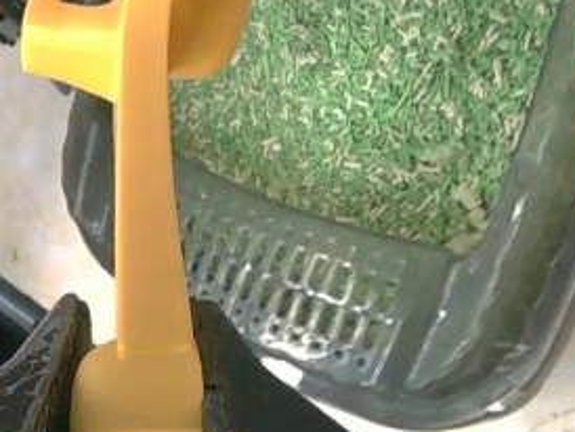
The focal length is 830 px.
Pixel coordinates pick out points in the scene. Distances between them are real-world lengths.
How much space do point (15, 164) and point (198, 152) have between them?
20.1cm

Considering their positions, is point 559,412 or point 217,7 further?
point 559,412

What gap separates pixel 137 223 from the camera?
4.71 inches

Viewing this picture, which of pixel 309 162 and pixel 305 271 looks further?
pixel 309 162

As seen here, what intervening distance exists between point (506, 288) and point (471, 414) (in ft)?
0.17

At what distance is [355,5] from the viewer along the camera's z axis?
36.7 cm

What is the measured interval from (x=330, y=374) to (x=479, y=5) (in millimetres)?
158

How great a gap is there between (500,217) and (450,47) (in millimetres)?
90

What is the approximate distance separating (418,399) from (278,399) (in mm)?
214

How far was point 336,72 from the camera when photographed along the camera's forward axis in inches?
14.34

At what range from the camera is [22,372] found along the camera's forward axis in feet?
0.33

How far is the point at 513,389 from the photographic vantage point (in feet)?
0.98

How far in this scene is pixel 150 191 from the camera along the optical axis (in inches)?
4.88

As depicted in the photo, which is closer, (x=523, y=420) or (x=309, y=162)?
(x=523, y=420)

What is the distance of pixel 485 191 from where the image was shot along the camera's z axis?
1.152 feet

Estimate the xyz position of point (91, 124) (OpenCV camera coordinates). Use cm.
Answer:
(-9.6, -4.5, 39.3)

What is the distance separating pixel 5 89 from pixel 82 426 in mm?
529

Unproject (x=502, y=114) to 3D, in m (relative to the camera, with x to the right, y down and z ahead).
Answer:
(0.084, -0.040, 0.339)

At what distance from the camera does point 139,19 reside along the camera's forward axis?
146mm

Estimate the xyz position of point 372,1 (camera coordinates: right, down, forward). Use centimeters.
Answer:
(3.6, -9.3, 36.3)

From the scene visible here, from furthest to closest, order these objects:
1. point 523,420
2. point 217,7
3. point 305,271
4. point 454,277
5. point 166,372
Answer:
1. point 523,420
2. point 305,271
3. point 454,277
4. point 217,7
5. point 166,372

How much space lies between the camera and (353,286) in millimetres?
325

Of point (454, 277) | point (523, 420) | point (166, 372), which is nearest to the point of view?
point (166, 372)
